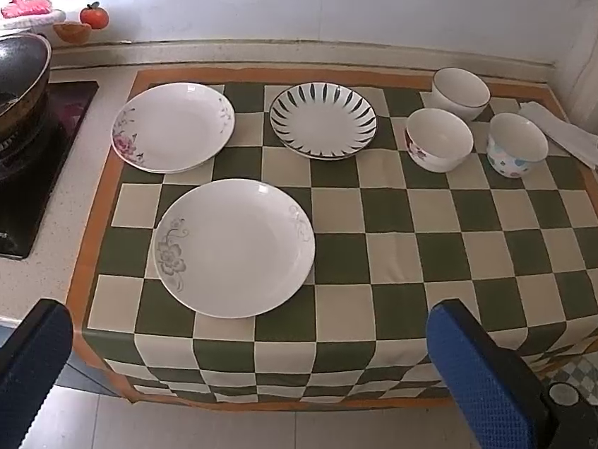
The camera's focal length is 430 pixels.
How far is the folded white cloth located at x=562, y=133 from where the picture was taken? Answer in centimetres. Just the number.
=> 72.8
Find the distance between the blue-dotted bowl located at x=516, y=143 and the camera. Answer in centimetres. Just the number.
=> 68.2
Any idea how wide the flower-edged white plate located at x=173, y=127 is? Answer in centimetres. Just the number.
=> 21.7
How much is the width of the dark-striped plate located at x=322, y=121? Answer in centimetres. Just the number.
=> 18.7
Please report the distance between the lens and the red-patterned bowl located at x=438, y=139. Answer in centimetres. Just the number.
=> 69.7
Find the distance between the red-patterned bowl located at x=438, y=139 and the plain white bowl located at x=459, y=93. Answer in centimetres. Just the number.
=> 14.4
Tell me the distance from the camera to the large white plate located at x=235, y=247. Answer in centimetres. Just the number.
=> 60.3
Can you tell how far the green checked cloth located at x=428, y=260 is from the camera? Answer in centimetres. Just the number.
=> 58.2
